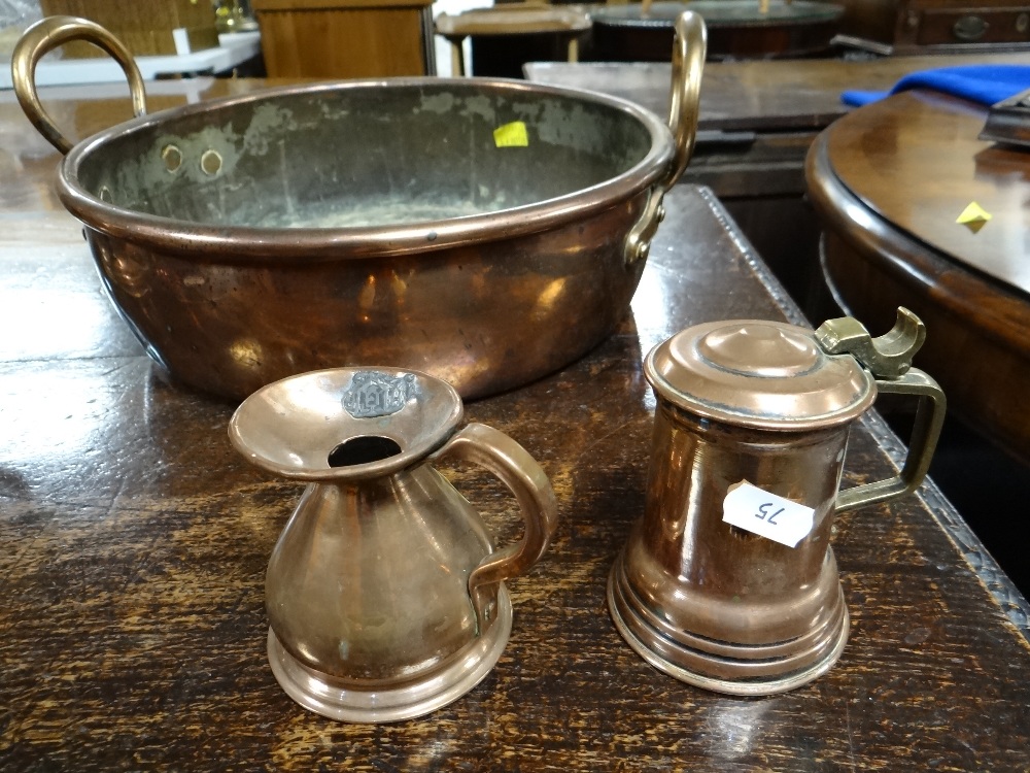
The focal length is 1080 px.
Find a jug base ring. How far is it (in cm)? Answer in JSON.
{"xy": [393, 697], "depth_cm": 38.9}
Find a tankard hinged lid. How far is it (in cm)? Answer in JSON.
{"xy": [759, 375], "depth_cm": 36.2}
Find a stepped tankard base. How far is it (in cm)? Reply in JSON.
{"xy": [723, 653], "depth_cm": 39.6}
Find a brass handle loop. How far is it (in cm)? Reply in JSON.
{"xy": [677, 126], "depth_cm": 58.4}
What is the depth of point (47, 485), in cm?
50.7
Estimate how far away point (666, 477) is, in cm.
39.2
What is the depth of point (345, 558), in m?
0.367
